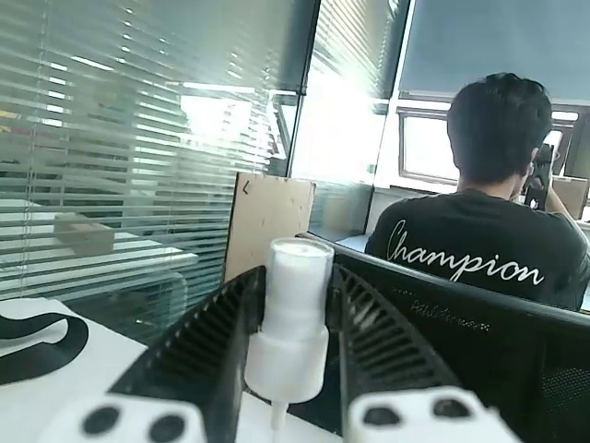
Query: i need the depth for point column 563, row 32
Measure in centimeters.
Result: From the viewpoint of this photo, point column 563, row 32 is 187.4 centimeters away.
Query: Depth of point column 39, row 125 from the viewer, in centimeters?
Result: From the lens, point column 39, row 125 is about 75.6 centimeters away.
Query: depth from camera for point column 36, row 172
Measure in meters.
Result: Looking through the camera, point column 36, row 172 is about 0.774 meters away.
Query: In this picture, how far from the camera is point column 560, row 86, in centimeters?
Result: The z-distance from the camera to point column 560, row 86 is 189.1 centimeters.
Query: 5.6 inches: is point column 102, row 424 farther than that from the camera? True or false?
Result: False
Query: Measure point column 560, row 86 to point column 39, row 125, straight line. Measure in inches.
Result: Point column 39, row 125 lies at a distance from point column 560, row 86 of about 80.7 inches.
